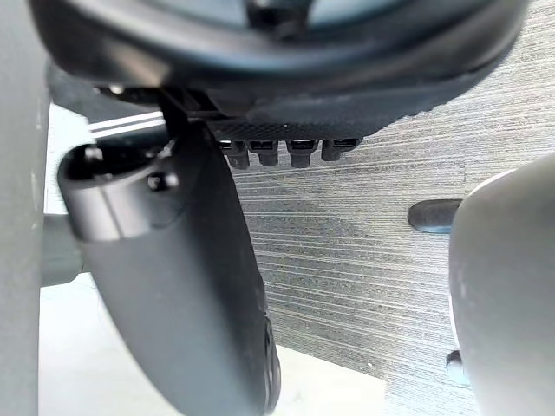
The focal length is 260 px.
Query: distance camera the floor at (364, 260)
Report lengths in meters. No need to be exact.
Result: Approximately 0.62 meters.
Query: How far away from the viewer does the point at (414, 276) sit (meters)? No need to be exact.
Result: Approximately 0.57 meters.
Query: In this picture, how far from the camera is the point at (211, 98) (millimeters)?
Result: Approximately 54 millimeters.
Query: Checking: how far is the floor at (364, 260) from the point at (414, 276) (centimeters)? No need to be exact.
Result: Approximately 11 centimeters.
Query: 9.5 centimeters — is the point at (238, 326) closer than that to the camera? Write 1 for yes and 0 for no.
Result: 1
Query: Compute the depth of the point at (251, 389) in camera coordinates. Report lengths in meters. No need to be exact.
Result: Approximately 0.07 meters.
